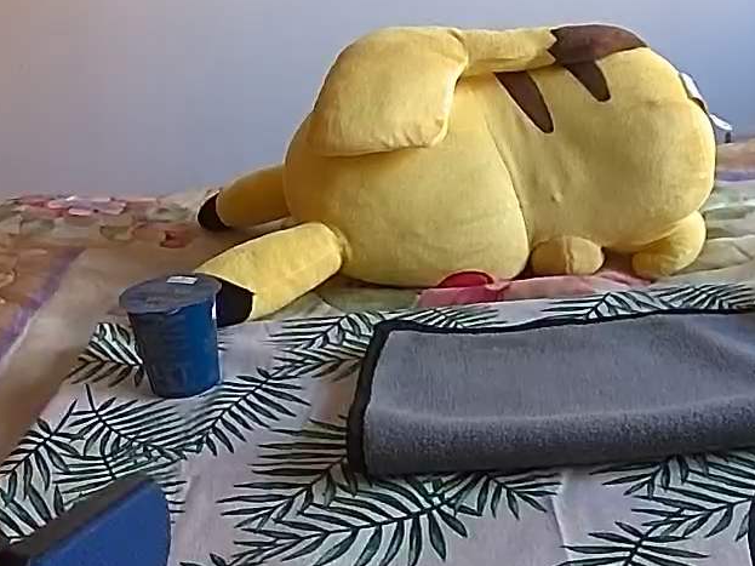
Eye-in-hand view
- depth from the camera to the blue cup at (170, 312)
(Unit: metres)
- Roughly 0.525 m
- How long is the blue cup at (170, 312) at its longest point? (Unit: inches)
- Roughly 3.0 in
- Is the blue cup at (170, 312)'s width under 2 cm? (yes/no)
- No
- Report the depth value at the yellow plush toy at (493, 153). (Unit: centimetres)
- Roughly 73.4 cm
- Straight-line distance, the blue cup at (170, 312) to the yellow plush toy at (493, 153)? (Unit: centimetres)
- Roughly 31.4 cm
